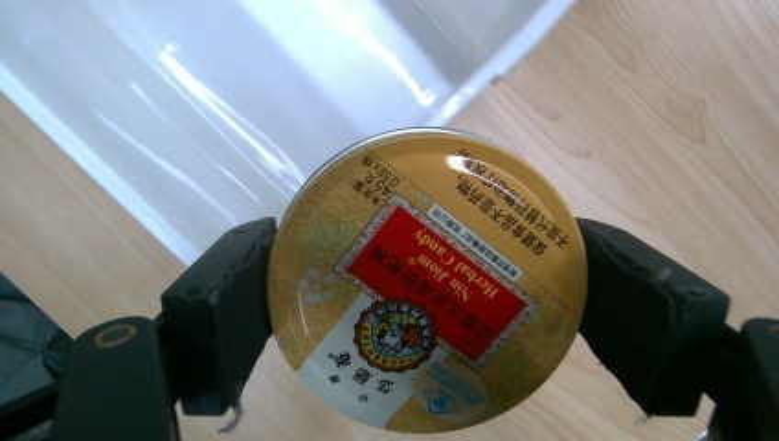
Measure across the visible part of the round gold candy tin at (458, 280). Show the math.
Physical size ≈ 6.1 cm
Edges: (270, 280), (585, 280)
Size in pixels = 585 - 270 = 315 px
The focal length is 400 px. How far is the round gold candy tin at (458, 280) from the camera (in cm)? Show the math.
Distance from the camera = focal length · physical size / size in pixels = 400 · 6.1 / 315 = 7.7 cm
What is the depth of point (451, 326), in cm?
7.7
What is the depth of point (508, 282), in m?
0.076
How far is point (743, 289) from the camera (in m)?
0.279
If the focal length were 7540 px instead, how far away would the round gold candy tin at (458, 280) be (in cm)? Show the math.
Distance from the camera = focal length · physical size / size in pixels = 7540 · 6.1 / 315 = 146.0 cm
